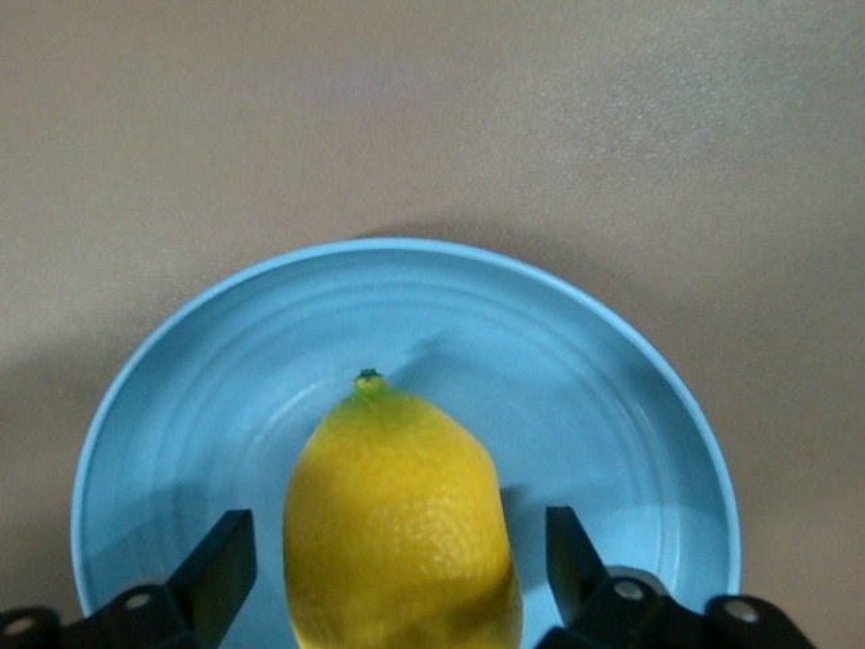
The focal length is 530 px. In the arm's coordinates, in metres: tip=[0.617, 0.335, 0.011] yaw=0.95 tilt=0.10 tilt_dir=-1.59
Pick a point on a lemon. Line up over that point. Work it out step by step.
Lemon: at (402, 521)
Spot straight below the gripper: (401, 517)
Error right in the picture: about 0.006 m
Error up in the picture: about 0.024 m
Picture right, in the arm's axes = (cos(yaw), sin(yaw)) = (cos(0.95), sin(0.95)) = (0.582, 0.813)
Picture up, in the arm's axes = (-sin(yaw), cos(yaw)) = (-0.813, 0.582)
Move = error right * picture right + error up * picture up = 0.006 * (0.582, 0.813) + 0.024 * (-0.813, 0.582) = (-0.016, 0.019) m
New position = tip + move = (0.617, 0.335) + (-0.016, 0.019) = (0.601, 0.354) m
Length of the move = sqrt((-0.016)^2 + 0.019^2) = 0.025 m
Lined up before moving (within 0.02 m)? 0.025 >= 0.02, so no
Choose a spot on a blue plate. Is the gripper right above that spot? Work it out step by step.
Blue plate: at (568, 365)
Spot straight below the gripper: (401, 517)
Error right in the picture: about 0.050 m
Error up in the picture: about 0.048 m
Picture right, in the arm's axes = (cos(yaw), sin(yaw)) = (cos(0.95), sin(0.95)) = (0.582, 0.813)
Picture up, in the arm's axes = (-sin(yaw), cos(yaw)) = (-0.813, 0.582)
Move = error right * picture right + error up * picture up = 0.050 * (0.582, 0.813) + 0.048 * (-0.813, 0.582) = (-0.010, 0.069) m
New position = tip + move = (0.617, 0.335) + (-0.010, 0.069) = (0.607, 0.404) m
Length of the move = sqrt((-0.010)^2 + 0.069^2) = 0.070 m
Lined up (within 0.02 m)? 0.070 >= 0.02, so no
